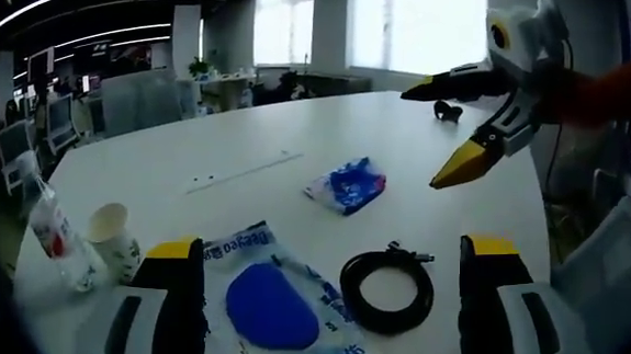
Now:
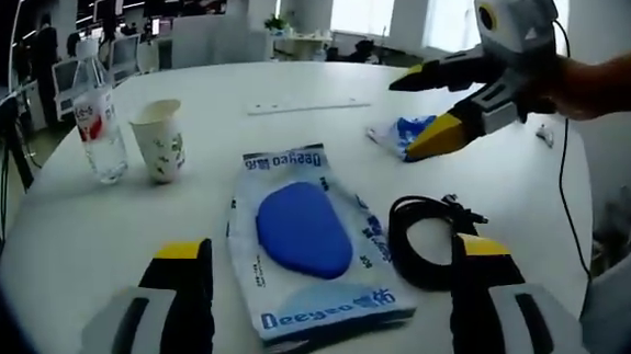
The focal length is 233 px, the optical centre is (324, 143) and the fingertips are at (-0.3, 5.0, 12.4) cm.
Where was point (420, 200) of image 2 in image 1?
[367, 255]
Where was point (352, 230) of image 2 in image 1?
[312, 300]
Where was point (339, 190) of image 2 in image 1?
[291, 264]
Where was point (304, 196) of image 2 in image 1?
[261, 277]
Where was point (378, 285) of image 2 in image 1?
[347, 343]
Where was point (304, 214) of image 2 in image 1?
[266, 295]
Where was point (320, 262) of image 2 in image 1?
[293, 336]
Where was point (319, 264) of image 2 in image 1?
[293, 338]
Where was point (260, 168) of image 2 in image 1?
[214, 257]
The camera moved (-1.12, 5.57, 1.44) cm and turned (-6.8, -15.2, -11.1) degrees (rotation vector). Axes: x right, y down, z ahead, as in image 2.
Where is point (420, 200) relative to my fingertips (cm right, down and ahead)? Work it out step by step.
Match in image 1: (367, 255)
Lens distortion: too large to triangulate
Estimated depth ≈ 23.1 cm
Right of the camera ≈ 10.3 cm
Down from the camera ≈ 6.1 cm
Offset = (right, down, depth) - fingertips = (10.3, 6.1, 23.1) - (-0.3, 5.0, 12.4) = (10.6, 1.1, 10.7) cm
Between the fingers? no
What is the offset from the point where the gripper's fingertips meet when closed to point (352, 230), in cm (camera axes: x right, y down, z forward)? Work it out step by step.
Match in image 1: (312, 300)
Lens distortion: too large to triangulate
Estimated depth ≈ 19.8 cm
Right of the camera ≈ 2.5 cm
Down from the camera ≈ 7.9 cm
Offset = (right, down, depth) - fingertips = (2.5, 7.9, 19.8) - (-0.3, 5.0, 12.4) = (2.8, 2.9, 7.4) cm
Between the fingers? no
